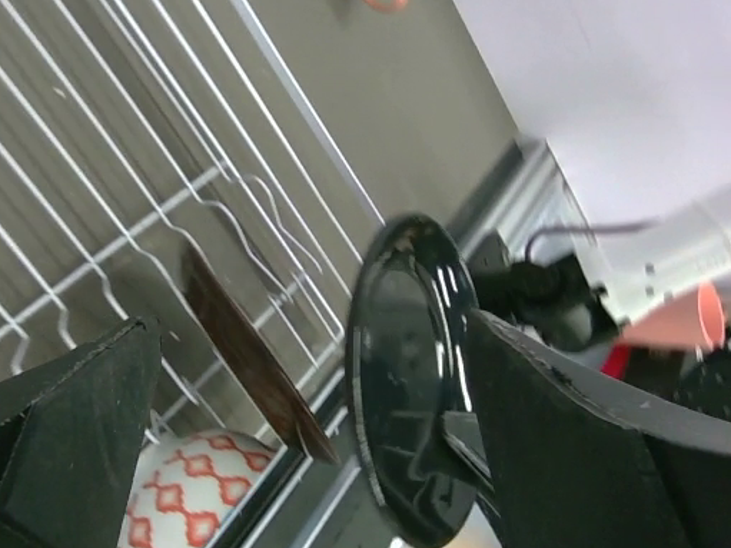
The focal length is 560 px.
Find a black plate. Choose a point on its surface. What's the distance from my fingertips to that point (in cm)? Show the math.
Where the fingertips would meet: pixel (310, 324), depth ≈ 14.9 cm
Black plate: pixel (415, 295), depth ≈ 29.2 cm
Forward = object depth - fingertip depth = 29.2 - 14.9 = 14.3 cm
Right of the fingertips ≈ 5.6 cm
Down from the fingertips ≈ 0.3 cm
Straight-line distance = √(forward² + right² + down²) = √(14.3² + 5.6² + 0.3²) = 15.4 cm
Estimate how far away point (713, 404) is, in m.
0.35
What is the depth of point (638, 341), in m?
0.77
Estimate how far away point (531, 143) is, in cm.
78.8
